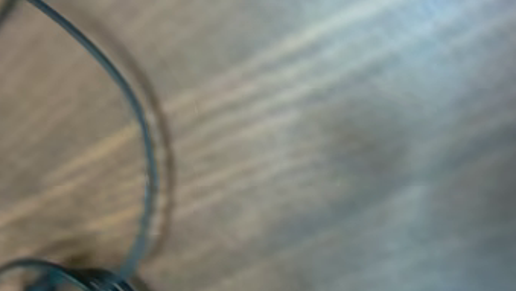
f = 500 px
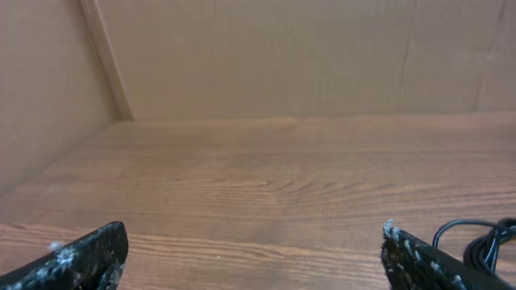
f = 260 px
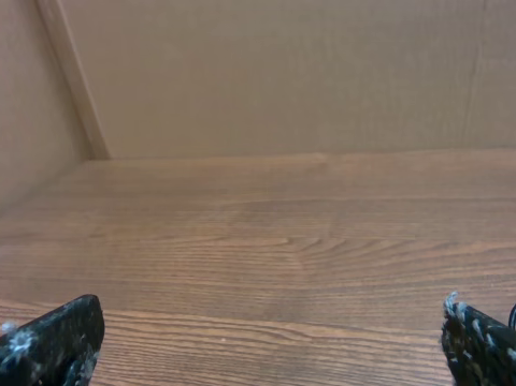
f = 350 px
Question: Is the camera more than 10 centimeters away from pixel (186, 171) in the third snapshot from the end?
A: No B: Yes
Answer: B: Yes

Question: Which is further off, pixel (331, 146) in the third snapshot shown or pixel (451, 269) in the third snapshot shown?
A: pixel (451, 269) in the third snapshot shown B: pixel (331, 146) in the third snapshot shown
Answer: B: pixel (331, 146) in the third snapshot shown

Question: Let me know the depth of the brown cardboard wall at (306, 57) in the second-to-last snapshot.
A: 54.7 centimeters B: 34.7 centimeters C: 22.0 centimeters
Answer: A: 54.7 centimeters

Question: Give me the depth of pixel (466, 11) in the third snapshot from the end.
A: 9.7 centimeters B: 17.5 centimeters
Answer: B: 17.5 centimeters

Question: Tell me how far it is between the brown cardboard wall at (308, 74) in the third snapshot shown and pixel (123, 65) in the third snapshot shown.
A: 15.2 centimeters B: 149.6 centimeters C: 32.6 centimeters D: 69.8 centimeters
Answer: C: 32.6 centimeters

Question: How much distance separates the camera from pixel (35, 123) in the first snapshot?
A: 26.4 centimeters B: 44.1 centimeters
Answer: A: 26.4 centimeters

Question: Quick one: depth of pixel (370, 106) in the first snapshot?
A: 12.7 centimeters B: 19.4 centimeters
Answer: B: 19.4 centimeters

